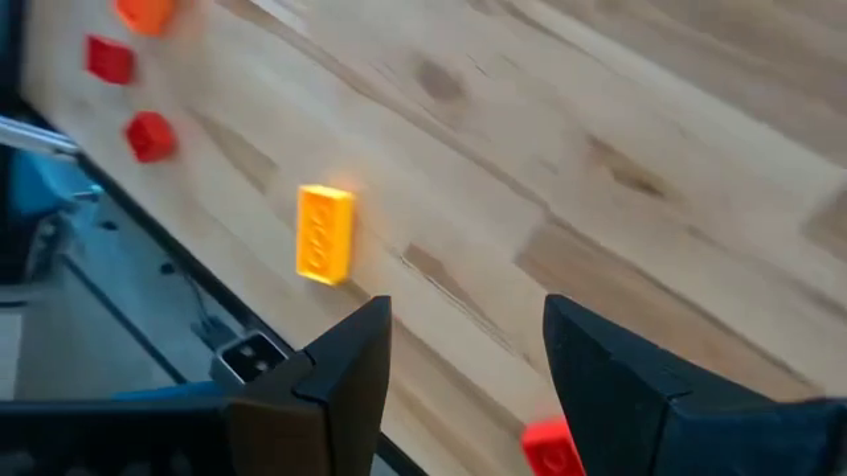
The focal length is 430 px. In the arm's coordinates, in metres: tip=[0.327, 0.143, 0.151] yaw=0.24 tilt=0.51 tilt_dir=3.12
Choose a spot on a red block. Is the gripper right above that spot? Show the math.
Red block: pixel (110, 58)
Spot straight below the gripper: (583, 215)
Offset right in the picture ≈ -0.392 m
Offset up in the picture ≈ 0.107 m
Picture right, in the arm's axes = (cos(yaw), sin(yaw)) = (cos(0.24), sin(0.24)) = (0.971, 0.238)
Picture up, in the arm's axes = (-sin(yaw), cos(yaw)) = (-0.238, 0.971)
Move = offset right × picture right + offset up × picture up = -0.392 × (0.971, 0.238) + 0.107 × (-0.238, 0.971) = (-0.406, 0.011) m
Target = tip + move = (0.327, 0.143) + (-0.406, 0.011) = (-0.079, 0.154) m
Distance to move = √((-0.406)² + 0.011²) = 0.406 m
Lined up (within 0.02 m)? 0.406 ≥ 0.02, so no
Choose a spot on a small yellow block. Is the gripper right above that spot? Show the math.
Small yellow block: pixel (324, 204)
Spot straight below the gripper: (583, 215)
Offset right in the picture ≈ -0.165 m
Offset up in the picture ≈ -0.003 m
Picture right, in the arm's axes = (cos(yaw), sin(yaw)) = (cos(0.24), sin(0.24)) = (0.971, 0.238)
Picture up, in the arm's axes = (-sin(yaw), cos(yaw)) = (-0.238, 0.971)
Move = offset right × picture right + offset up × picture up = -0.165 × (0.971, 0.238) + (-0.003) × (-0.238, 0.971) = (-0.160, -0.042) m
Target = tip + move = (0.327, 0.143) + (-0.160, -0.042) = (0.167, 0.101) m
Distance to move = √((-0.160)² + (-0.042)²) = 0.165 m
Lined up (within 0.02 m)? 0.165 ≥ 0.02, so no
